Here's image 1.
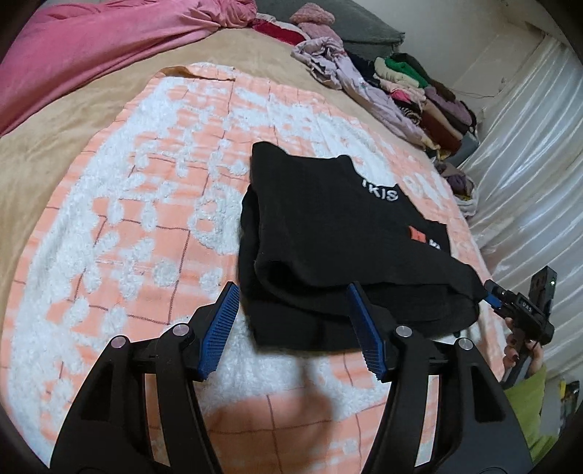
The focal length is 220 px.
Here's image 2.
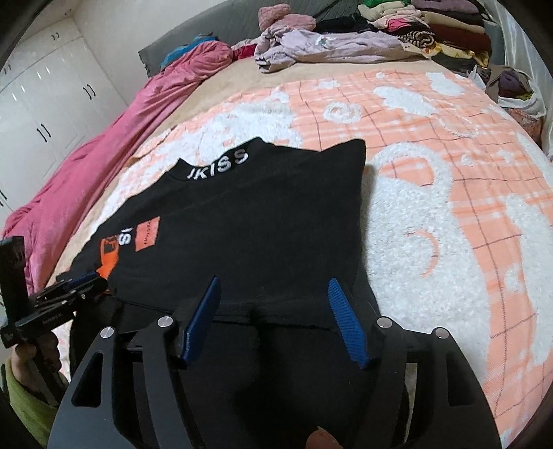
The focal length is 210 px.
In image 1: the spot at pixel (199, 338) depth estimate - 2.8 inches
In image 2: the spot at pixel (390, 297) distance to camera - 5.1 inches
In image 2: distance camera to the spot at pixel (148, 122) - 26.4 inches
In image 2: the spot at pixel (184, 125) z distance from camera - 20.4 inches
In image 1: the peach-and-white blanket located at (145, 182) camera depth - 6.9 inches
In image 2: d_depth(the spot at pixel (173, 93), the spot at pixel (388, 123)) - 21.7 inches
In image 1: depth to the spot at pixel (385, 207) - 12.9 inches
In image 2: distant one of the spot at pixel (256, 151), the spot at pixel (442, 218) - the spot at pixel (256, 151)
